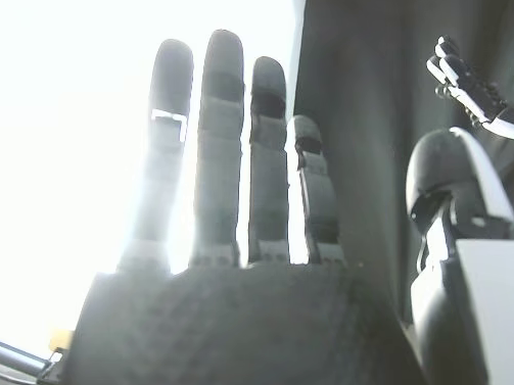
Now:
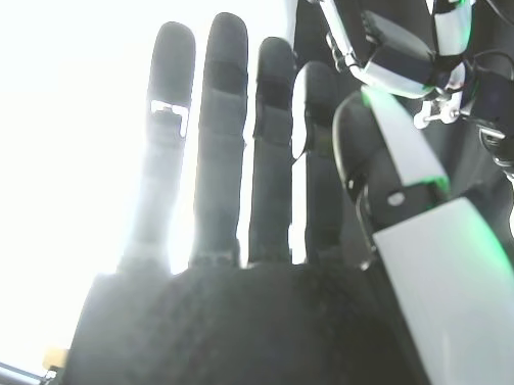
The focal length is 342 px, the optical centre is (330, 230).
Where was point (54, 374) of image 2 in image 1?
[60, 356]
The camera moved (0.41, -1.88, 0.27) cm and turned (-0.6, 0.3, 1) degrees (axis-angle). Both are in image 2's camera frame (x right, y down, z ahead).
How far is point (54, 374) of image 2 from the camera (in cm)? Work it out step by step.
Same point in image 1: (60, 356)
Lens distortion: too large to triangulate
Depth by eye ≈ 37.5 cm
